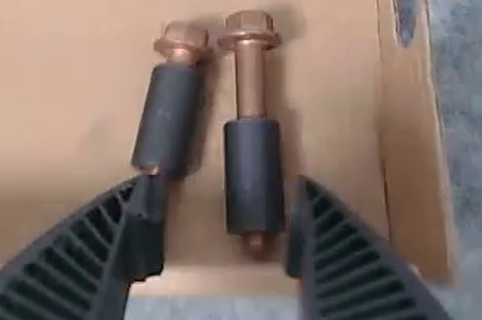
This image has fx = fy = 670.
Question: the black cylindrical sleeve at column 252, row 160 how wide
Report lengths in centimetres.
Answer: About 1.8 cm across.

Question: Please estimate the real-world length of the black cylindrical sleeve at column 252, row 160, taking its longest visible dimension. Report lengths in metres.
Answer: Estimated 0.035 m.

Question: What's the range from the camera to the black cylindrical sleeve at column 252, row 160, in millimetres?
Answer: Close to 203 mm.

